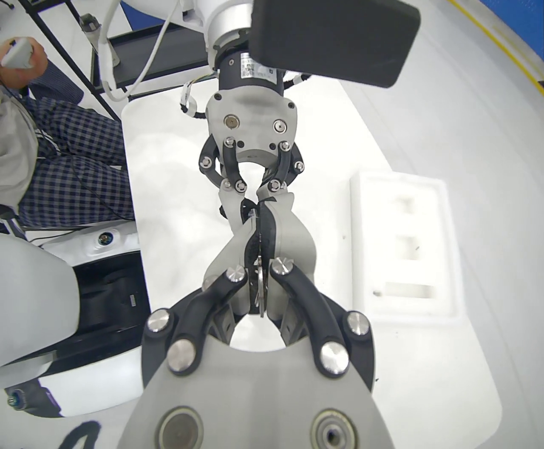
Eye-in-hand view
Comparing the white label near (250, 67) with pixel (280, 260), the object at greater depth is the white label near (250, 67).
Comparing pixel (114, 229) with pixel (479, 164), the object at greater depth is pixel (479, 164).
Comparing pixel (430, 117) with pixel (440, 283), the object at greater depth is pixel (430, 117).
